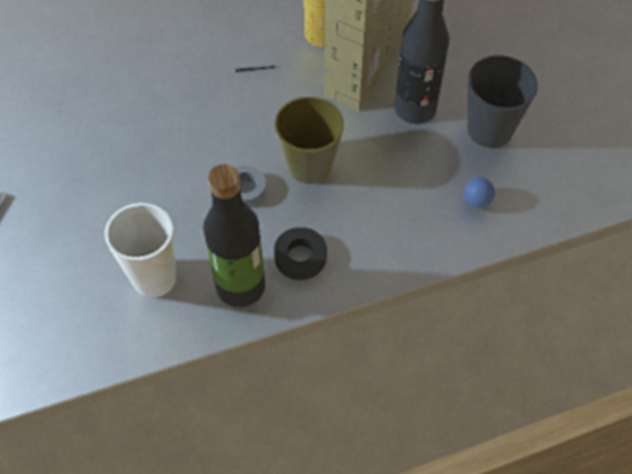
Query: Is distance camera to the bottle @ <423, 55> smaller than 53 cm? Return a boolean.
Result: false
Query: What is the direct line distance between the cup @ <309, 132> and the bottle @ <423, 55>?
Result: roughly 18.0 cm
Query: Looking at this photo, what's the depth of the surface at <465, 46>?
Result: It's roughly 129.5 cm from the lens.
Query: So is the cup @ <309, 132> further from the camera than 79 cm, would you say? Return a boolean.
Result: true
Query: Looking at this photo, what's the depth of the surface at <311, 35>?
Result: 127.3 cm.
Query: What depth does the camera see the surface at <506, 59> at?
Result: The depth is 115.6 cm.
